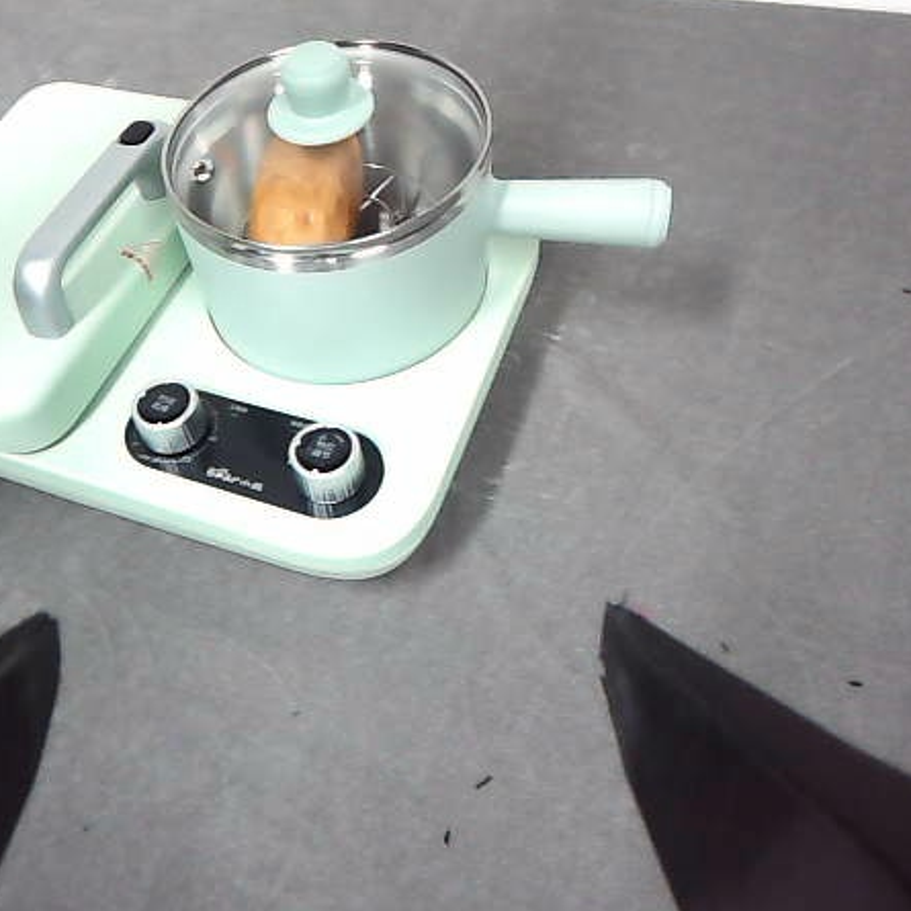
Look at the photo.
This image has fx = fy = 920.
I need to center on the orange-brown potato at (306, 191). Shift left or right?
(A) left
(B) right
(A)
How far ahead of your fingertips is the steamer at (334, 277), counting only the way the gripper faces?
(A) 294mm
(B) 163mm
(A)
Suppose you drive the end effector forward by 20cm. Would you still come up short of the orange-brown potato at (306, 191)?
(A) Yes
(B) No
(A)
